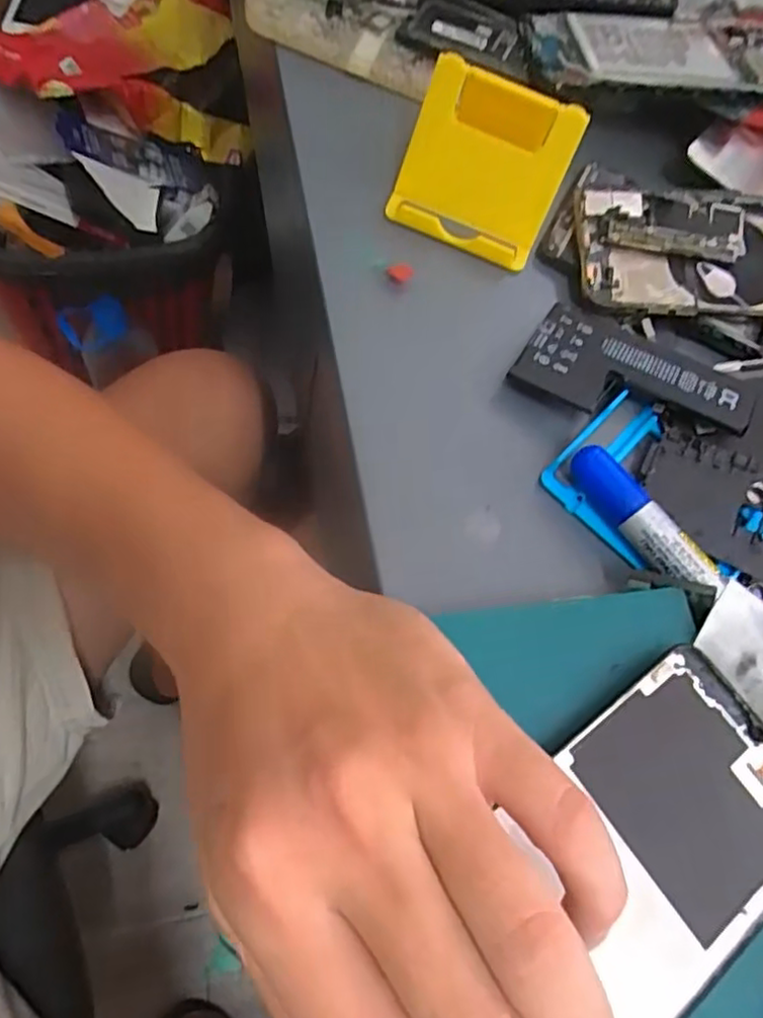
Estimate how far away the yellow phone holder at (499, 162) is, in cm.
30.6
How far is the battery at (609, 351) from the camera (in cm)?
29.1
